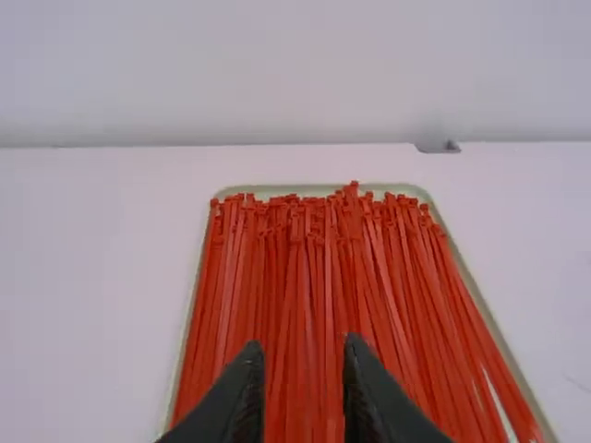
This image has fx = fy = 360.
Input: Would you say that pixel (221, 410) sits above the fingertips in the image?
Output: No
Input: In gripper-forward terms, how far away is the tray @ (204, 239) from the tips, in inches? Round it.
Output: 10 inches
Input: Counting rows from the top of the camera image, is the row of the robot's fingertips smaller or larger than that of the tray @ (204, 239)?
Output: Larger
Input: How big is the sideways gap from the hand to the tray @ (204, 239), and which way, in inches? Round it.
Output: Left 4 inches
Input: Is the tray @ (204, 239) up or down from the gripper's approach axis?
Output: Down
